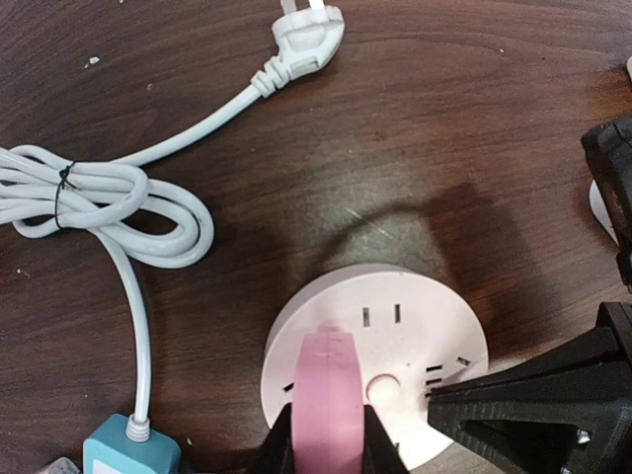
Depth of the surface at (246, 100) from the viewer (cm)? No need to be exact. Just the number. 15
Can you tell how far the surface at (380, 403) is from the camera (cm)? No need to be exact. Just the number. 12
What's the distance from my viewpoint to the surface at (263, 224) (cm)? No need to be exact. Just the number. 16
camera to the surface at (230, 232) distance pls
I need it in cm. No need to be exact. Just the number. 16
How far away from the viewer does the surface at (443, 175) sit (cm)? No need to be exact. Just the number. 16
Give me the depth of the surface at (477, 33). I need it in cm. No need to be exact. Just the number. 16
